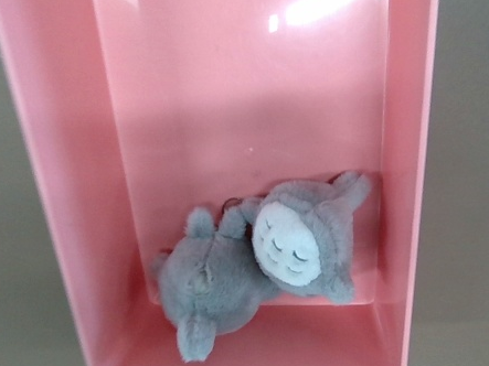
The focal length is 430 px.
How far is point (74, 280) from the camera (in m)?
0.302
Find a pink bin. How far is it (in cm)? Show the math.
Position in the image: (411, 157)
Edge pixels: (34, 173), (423, 173)
Span in pixels = 423 - 34 = 389 px
True span ≈ 24.3 cm
Depth = focal length × true span / span in pixels = 430 × 24.3 / 389 = 26.9 cm
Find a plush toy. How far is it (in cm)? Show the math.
Position in the image: (265, 266)
Edge pixels: (291, 292), (309, 181)
Span in pixels = √((309 - 291)² + (292 - 181)²) = 112 px
True span ≈ 8.7 cm
Depth = focal length × true span / span in pixels = 430 × 8.7 / 112 = 33.4 cm
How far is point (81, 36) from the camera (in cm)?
30.1
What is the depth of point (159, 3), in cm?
31.1
